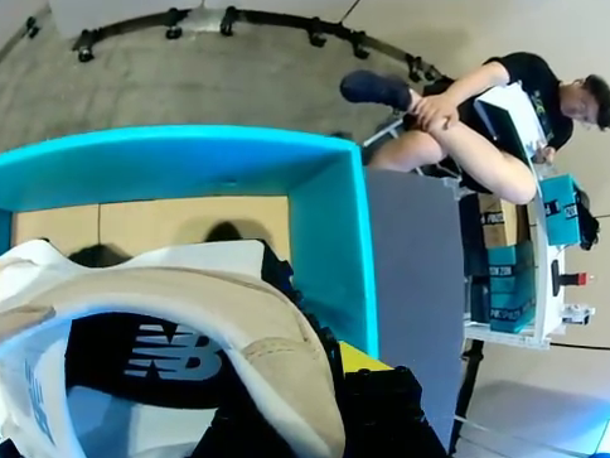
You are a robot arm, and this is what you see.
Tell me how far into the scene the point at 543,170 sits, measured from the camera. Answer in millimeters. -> 778
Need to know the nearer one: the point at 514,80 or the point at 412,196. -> point at 412,196
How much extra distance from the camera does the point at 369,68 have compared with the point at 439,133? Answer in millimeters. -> 778
